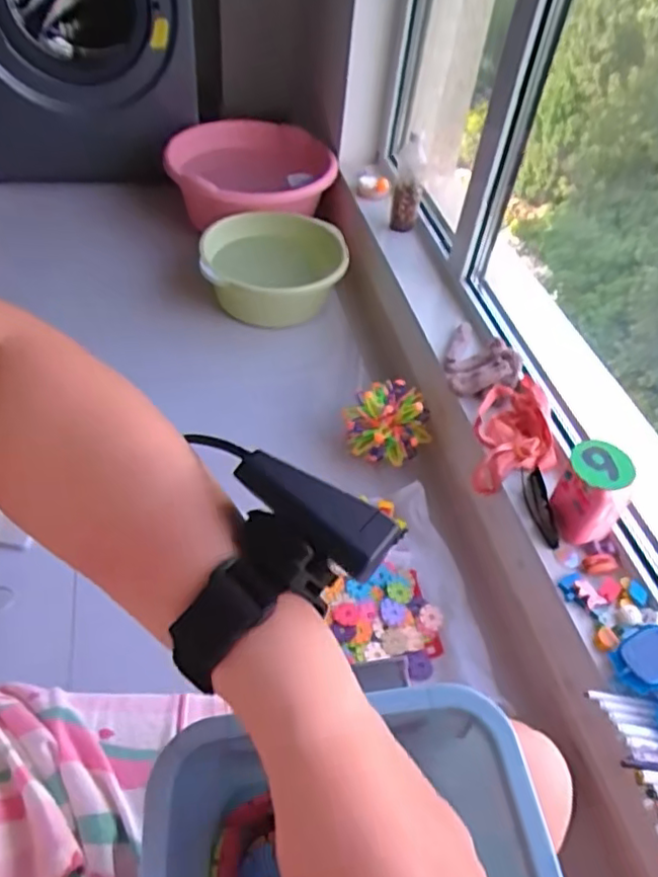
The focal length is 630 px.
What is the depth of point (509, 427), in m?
1.05
